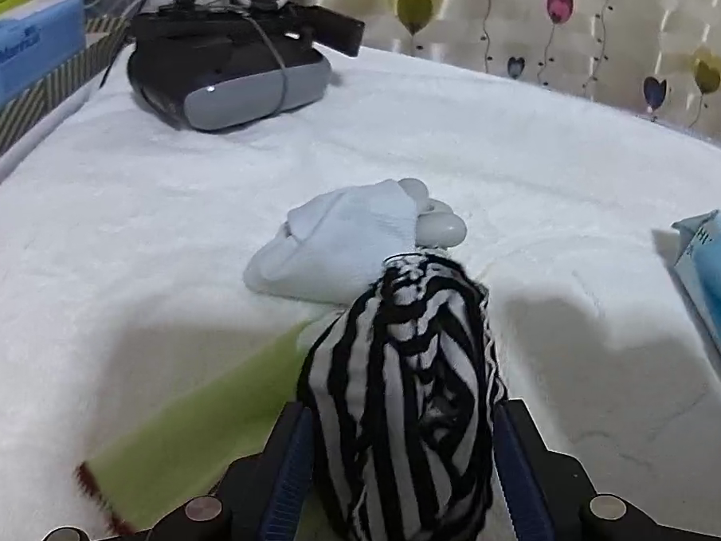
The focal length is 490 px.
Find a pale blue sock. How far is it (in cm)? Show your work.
Location: (346, 242)
Opposite edges: (275, 294), (402, 189)
Apparent size = sqrt((402 - 275)^2 + (294 - 189)^2) = 165 px
Real size ≈ 6.9 cm
Distance from the camera = focal length * real size / apparent size = 490 * 6.9 / 165 = 20.5 cm
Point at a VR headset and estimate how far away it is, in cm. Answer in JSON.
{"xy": [226, 71], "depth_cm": 27.4}
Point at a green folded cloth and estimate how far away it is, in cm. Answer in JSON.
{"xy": [212, 423], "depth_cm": 13.0}
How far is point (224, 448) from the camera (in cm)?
12.5
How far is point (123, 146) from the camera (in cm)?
27.4
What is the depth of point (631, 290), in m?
0.258
